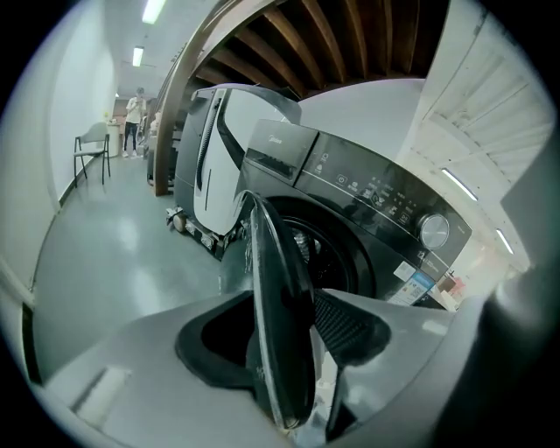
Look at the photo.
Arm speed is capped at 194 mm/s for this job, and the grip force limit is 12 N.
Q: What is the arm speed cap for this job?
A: The arm speed is capped at 194 mm/s.
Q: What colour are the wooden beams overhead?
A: Dark brown
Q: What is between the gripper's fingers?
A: The edge of the washing machine's open, dark door is between the gripper's fingers.
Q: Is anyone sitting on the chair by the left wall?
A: No, the chair by the left wall is empty.
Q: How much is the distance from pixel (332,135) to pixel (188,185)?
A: roughly 80.9 centimetres
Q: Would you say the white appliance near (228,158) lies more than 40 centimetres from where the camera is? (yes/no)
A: yes
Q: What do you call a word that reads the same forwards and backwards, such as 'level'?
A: A word that reads the same in both directions is called a palindrome.
